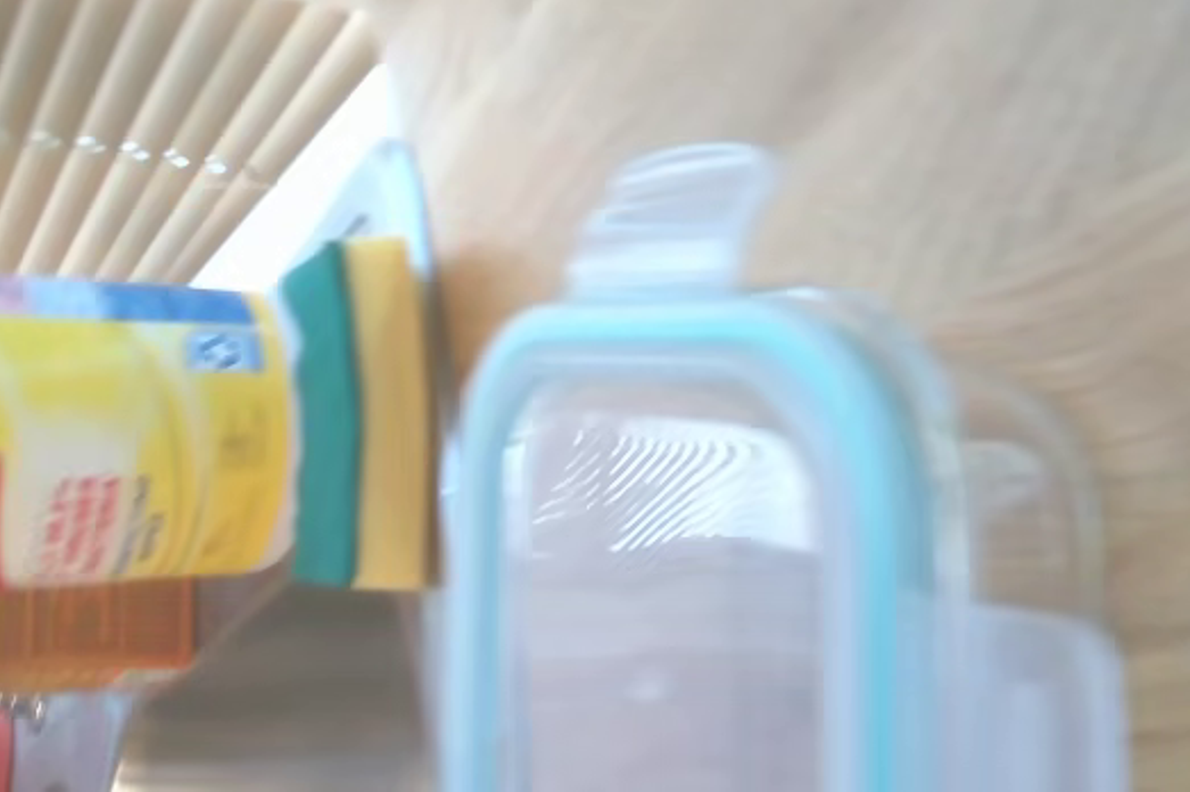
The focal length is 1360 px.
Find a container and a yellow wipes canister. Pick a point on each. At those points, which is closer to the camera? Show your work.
Container: at (701, 611), depth ≈ 25.8 cm
Yellow wipes canister: at (124, 444), depth ≈ 44.5 cm
Compare the depths: 25.8 < 44.5
Closer to the camera: container
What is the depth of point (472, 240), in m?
0.413
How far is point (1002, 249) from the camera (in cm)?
24.7
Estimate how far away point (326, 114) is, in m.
0.674
